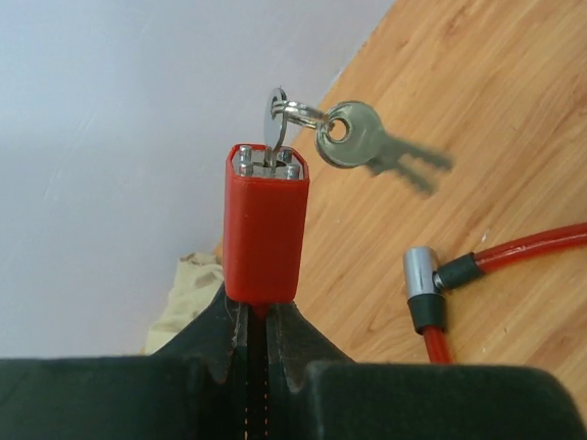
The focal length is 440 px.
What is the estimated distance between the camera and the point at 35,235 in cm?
55.8

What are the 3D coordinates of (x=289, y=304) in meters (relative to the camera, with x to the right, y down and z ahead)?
(-0.001, 0.021, 0.108)

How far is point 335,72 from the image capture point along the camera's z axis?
598mm

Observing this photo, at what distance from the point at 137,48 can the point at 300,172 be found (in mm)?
488

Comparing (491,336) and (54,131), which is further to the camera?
(54,131)

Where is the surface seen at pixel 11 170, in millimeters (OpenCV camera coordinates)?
(-346, -60, 515)

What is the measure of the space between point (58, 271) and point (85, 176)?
14.7 cm

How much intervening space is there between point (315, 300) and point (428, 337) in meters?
0.143

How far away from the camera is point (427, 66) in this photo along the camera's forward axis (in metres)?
0.459

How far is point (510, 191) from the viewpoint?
1.037 feet

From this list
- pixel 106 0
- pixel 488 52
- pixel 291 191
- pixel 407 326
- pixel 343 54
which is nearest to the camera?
pixel 291 191

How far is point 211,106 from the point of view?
1.851 ft

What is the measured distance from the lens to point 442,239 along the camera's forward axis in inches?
13.45

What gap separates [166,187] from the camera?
591mm

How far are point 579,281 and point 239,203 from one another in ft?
0.782

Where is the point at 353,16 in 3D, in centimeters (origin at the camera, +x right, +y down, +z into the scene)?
(7.6, -26.1, 57.5)

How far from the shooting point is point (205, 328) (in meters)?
0.093

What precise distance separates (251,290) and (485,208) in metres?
0.269

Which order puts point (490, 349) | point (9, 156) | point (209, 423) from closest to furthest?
point (209, 423) < point (490, 349) < point (9, 156)

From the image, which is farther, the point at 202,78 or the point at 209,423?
the point at 202,78

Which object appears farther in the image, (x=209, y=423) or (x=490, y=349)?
(x=490, y=349)

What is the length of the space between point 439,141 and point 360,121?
0.307 m

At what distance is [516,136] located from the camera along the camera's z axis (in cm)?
33.4
